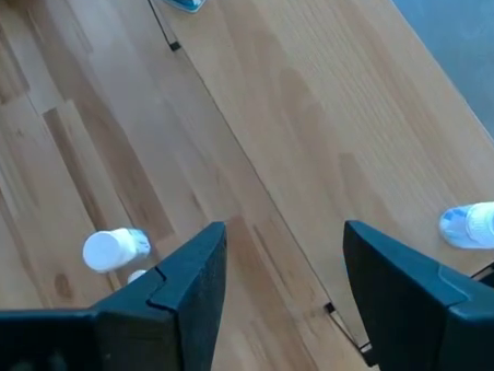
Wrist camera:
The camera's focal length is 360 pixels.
<question>To look directly at the white cap at (x=115, y=246), should a person sharing the camera's viewpoint turn left or right?</question>
<answer>left</answer>
<question>If the arm is centered on the white cap at (x=115, y=246) and needs to be centered on the white bottle at (x=482, y=224), does it move right or left in the camera view?</question>
<answer>right</answer>
<question>Adding atmospheric haze in post, where far objects fade toward gray, which of the white cap at (x=115, y=246) or the white bottle at (x=482, y=224) would keep more of its original color?</question>
<answer>the white bottle</answer>
<question>Leaving out the nearer of the white cap at (x=115, y=246) and the white bottle at (x=482, y=224) to the camera, is the white cap at (x=115, y=246) the one left?</question>
<answer>yes</answer>
<question>With x increasing rightward, is the step dx from the white bottle at (x=482, y=224) to the image centre positive?</question>
<answer>no</answer>
